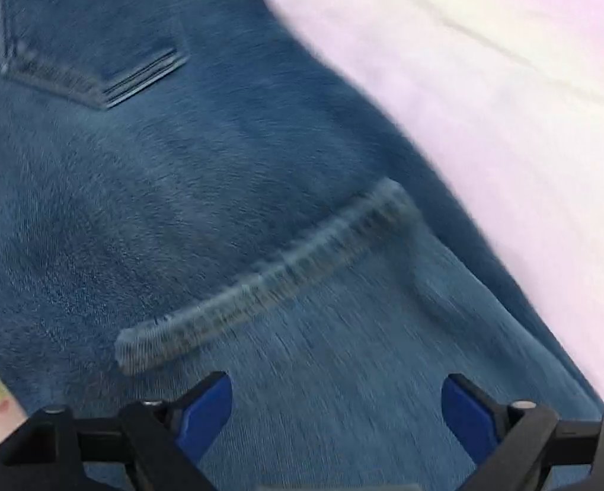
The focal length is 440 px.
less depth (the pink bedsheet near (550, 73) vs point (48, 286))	Point (48, 286)
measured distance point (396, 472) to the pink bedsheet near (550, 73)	314 millimetres
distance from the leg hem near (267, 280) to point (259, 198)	44 millimetres
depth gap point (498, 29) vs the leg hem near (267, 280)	110 millimetres
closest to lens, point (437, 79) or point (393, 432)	Point (393, 432)
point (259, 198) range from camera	223 millimetres
